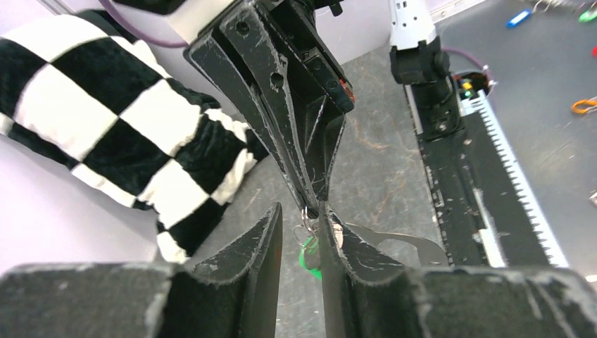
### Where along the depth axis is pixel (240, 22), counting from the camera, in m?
Around 0.16 meters.

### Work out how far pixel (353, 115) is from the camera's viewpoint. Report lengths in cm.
It's roughly 71 centimeters from the lens.

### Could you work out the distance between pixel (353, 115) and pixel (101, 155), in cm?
Roughly 57 centimeters.

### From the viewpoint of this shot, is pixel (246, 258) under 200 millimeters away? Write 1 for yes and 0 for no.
1

